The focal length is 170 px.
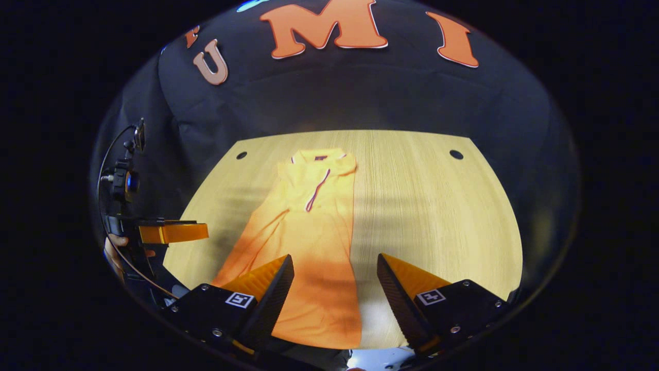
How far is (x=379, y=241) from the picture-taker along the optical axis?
0.937 ft

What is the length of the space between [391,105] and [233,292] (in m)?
0.627

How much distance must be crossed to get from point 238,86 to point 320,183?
561 mm

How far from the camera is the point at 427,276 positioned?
8.8 cm

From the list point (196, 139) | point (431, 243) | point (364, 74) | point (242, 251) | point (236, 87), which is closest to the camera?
point (431, 243)

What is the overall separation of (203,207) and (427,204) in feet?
2.154

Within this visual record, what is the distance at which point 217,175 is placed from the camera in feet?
1.798

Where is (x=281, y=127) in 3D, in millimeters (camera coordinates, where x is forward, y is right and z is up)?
(644, -208, 307)

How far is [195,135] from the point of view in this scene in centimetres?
58.3

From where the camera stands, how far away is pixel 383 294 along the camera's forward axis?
214mm

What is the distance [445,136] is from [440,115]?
0.346 feet

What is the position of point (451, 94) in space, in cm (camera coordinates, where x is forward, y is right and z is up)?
(34.9, 40.6, 36.3)

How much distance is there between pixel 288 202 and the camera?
0.369m

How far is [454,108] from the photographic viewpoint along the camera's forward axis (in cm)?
39.5

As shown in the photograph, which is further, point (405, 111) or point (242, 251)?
point (405, 111)

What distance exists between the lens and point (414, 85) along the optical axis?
1.227ft

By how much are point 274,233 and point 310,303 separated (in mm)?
177

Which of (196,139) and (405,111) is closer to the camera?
(405,111)

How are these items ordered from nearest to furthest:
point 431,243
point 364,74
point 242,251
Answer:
point 431,243 → point 242,251 → point 364,74

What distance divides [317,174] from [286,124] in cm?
36.6

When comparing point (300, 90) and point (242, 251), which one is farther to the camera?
point (300, 90)

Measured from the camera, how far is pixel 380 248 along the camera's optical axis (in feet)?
0.906

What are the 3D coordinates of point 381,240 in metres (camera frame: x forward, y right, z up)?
(0.287, 0.096, -0.108)
